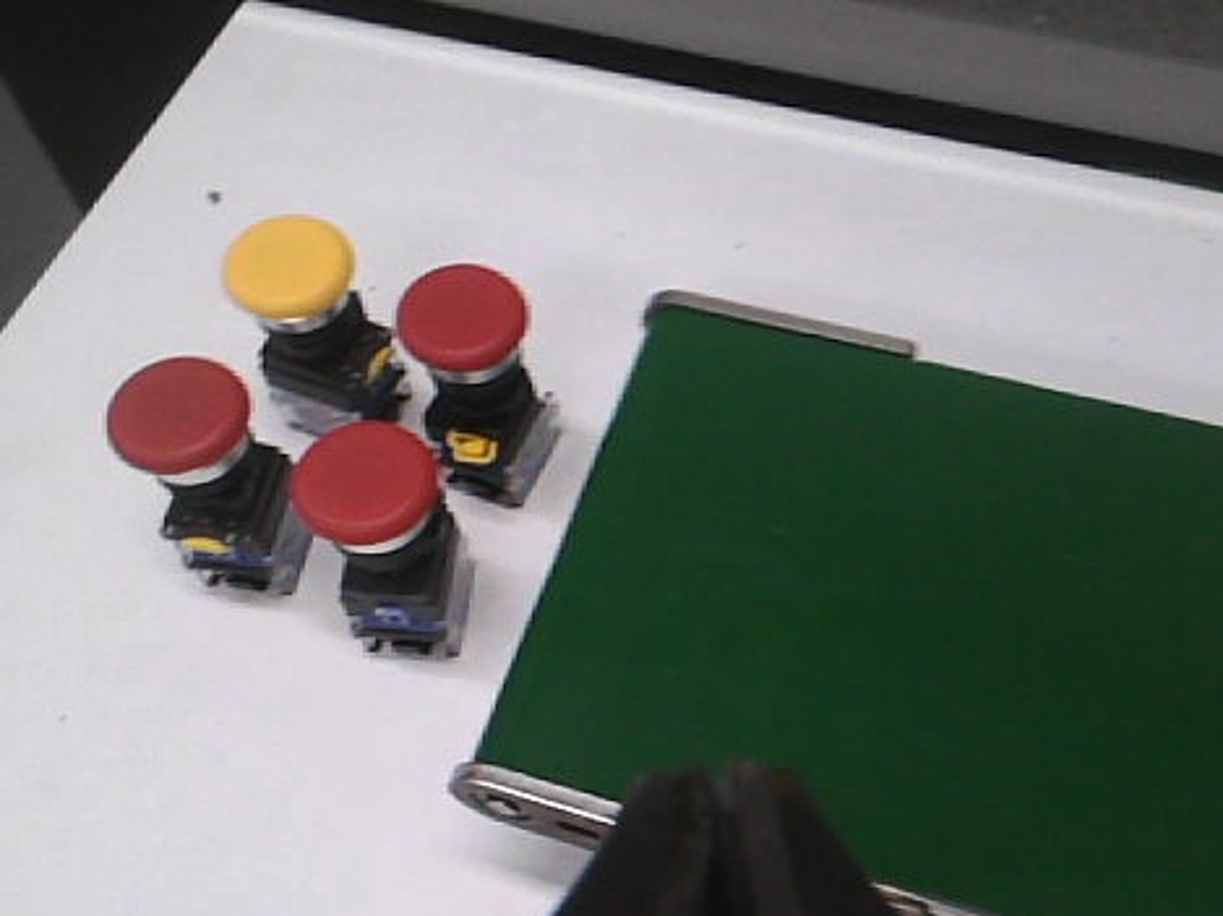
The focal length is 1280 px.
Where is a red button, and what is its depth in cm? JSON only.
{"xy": [462, 319], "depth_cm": 36.2}
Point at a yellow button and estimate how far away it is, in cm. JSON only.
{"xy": [288, 267], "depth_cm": 37.2}
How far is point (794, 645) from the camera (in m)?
0.317
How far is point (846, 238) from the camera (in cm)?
47.6
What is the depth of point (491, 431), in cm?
38.8
